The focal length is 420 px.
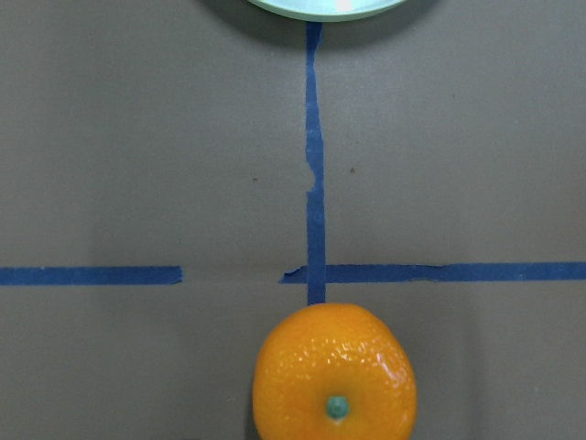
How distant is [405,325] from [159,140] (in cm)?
16.9

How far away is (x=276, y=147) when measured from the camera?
23.9cm

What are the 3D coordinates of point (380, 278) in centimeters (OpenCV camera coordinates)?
(4.7, 3.2, 23.0)

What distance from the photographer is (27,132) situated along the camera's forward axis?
0.237 meters

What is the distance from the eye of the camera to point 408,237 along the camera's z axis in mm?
234

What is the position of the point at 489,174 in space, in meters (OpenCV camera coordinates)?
(0.110, -0.025, 0.239)

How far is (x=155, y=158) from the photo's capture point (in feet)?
0.776

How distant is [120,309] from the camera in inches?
8.87

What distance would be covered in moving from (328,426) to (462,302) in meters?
0.106

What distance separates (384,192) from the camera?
0.776ft

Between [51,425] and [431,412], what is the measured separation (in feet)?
0.646

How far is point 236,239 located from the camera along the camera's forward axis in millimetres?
231

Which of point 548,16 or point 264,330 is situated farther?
point 548,16

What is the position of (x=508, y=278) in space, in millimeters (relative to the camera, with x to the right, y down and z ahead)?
(117, 33, 232)

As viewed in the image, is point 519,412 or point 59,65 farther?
point 59,65

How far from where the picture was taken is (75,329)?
0.733 feet

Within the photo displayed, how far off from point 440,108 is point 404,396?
0.520ft

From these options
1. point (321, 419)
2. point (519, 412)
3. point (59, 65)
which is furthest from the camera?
point (59, 65)

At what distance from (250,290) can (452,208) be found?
121 mm

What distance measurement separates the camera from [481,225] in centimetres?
23.5

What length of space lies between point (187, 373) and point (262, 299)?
0.054 m

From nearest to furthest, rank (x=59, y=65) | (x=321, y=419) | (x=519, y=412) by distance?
(x=321, y=419), (x=519, y=412), (x=59, y=65)

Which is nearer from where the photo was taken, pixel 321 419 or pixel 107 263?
pixel 321 419
